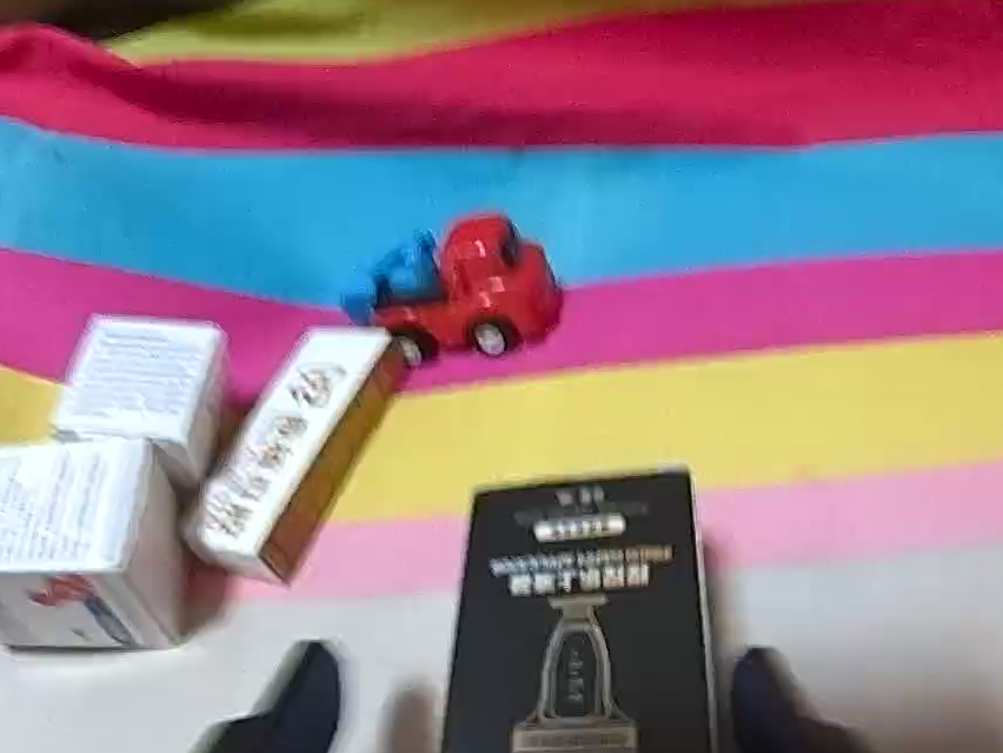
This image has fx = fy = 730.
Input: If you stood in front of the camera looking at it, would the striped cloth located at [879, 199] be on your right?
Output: no
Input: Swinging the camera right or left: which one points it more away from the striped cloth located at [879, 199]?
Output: left
